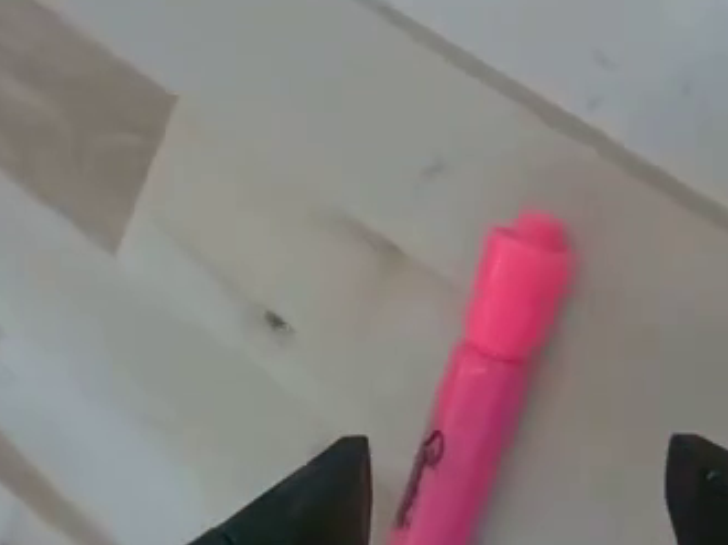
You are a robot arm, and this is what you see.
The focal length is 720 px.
<question>How much does the wrist need to advance for the fingertips to be even with the pink highlighter seen at 453,477? Use meters.</question>
<answer>0.036m</answer>
<question>Must the end effector translate rightward to align with the pink highlighter seen at 453,477?</question>
<answer>no</answer>
<question>Quick one: in the hand's frame, is the pink highlighter seen at 453,477 up or down from the tool line, and how far? Use meters.</question>
<answer>down: 0.026m</answer>
